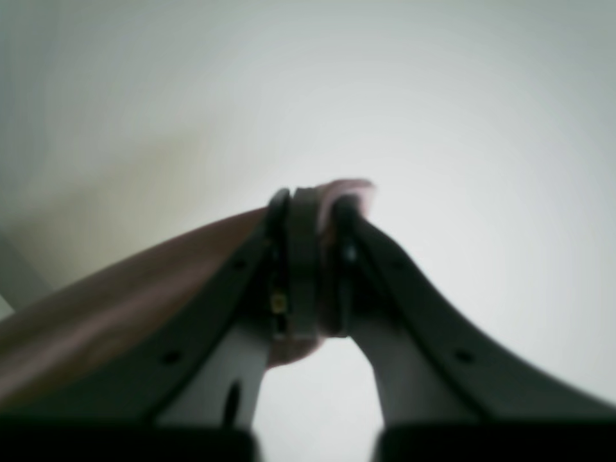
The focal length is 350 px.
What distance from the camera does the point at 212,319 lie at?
0.07 m

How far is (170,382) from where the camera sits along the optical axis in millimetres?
54

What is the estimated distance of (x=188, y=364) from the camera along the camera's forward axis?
0.189ft

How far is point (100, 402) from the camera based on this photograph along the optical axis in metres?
0.05

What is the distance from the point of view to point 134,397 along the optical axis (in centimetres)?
5.1
